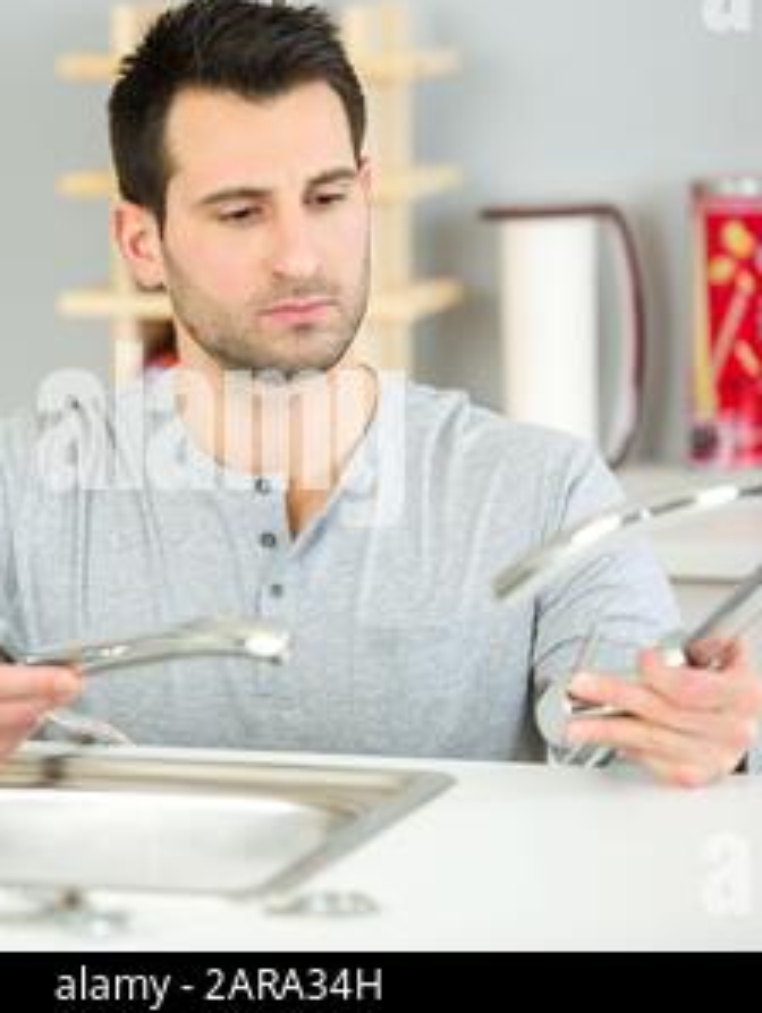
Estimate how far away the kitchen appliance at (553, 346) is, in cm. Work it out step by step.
Endpoints: (580, 201), (613, 467)
True size ≈ 29.1 cm
Size in pixels = sqrt((613 - 580)^2 + (467 - 201)^2) = 268 px
Focal length ≈ 3050 px
Depth = focal length * true size / size in pixels = 3050 * 29.1 / 268 = 331.2 cm
